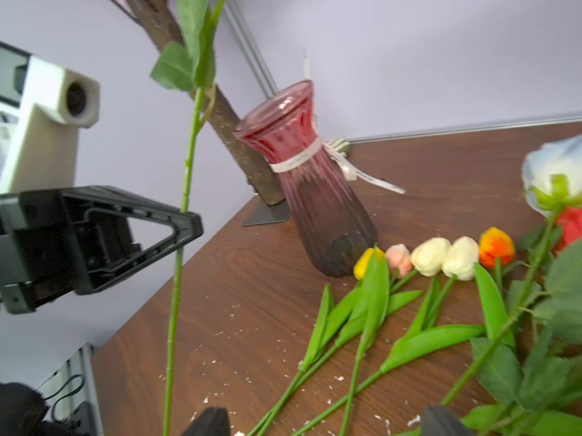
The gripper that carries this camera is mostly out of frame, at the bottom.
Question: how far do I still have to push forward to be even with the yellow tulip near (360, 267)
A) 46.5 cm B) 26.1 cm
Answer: B

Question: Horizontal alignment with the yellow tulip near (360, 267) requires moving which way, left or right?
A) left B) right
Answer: B

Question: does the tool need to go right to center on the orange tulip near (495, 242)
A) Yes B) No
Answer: A

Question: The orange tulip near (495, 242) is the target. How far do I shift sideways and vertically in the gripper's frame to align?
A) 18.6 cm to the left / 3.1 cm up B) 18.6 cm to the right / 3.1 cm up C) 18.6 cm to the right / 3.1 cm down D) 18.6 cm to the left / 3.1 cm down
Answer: C

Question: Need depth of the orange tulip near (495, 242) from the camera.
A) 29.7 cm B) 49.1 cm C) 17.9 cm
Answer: A

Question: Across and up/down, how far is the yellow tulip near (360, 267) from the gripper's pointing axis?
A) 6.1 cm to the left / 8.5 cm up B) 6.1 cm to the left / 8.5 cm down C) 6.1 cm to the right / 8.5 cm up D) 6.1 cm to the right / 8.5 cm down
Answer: D

